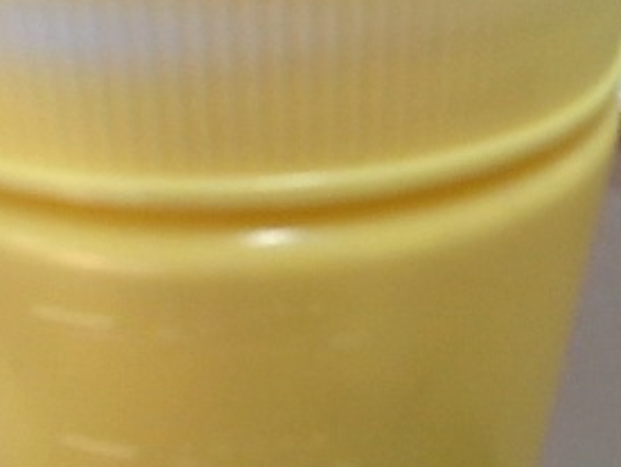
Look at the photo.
**Question:** In this photo, does the spot at <412, 298> lie less than 30 mm from the point the shot was taken from? Return JSON.
**Answer:** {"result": false}

**Question:** depth from camera for the spot at <290, 231>
Report lengths in mm. Return JSON.
**Answer:** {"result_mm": 61}

**Question:** How far from the camera would you say the spot at <213, 213> is (mm)? Return JSON.
**Answer:** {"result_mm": 60}

**Question:** How much distance lies between the spot at <100, 5> and the spot at <290, 231>, point to point (mm)? Return JSON.
**Answer:** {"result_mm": 19}

**Question:** Tell me the distance from the viewpoint to the spot at <188, 294>. Report lengths in mm. Return JSON.
**Answer:** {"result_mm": 62}

**Question:** Estimate how far from the lens the spot at <432, 269> is. Report lengths in mm. Return JSON.
**Answer:** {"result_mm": 64}

**Question:** depth of the spot at <46, 215>
Report lengths in mm. Return JSON.
**Answer:** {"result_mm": 62}

